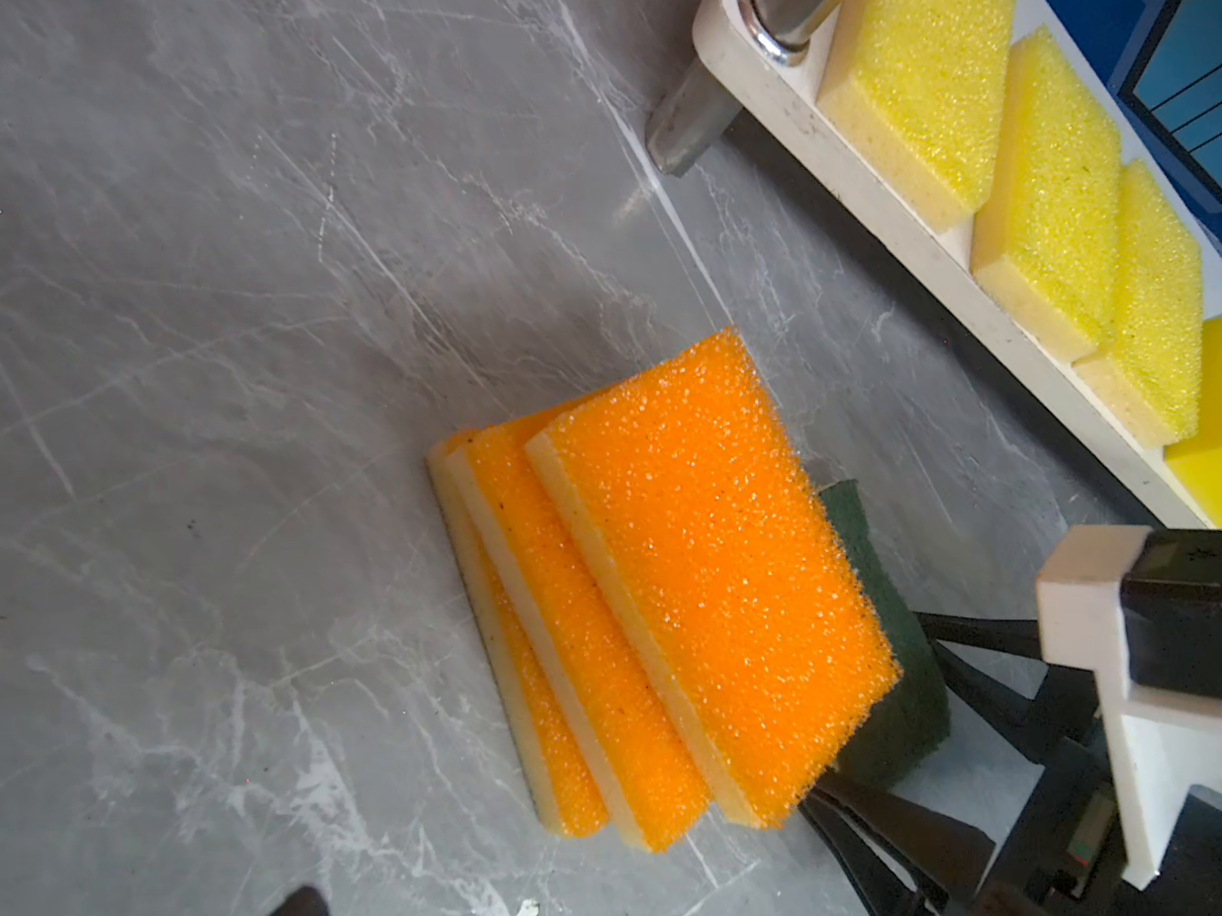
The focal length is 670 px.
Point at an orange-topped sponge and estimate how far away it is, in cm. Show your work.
Pixel: (670, 471)
Endpoints: (626, 383), (830, 761)
Apparent size = √((830 - 626)² + (761 - 383)²) = 430 px
True size ≈ 11.4 cm
Depth = focal length × true size / apparent size = 670 × 11.4 / 430 = 17.8 cm
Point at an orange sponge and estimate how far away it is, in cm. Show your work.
Pixel: (571, 809)
Endpoints: (439, 445), (580, 836)
Apparent size = √((580 - 439)² + (836 - 445)²) = 416 px
True size ≈ 11.4 cm
Depth = focal length × true size / apparent size = 670 × 11.4 / 416 = 18.4 cm
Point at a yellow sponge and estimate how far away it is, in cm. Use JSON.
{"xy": [920, 46], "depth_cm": 23.0}
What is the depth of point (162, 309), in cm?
17.5
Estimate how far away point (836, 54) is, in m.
0.228
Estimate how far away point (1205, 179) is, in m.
0.616
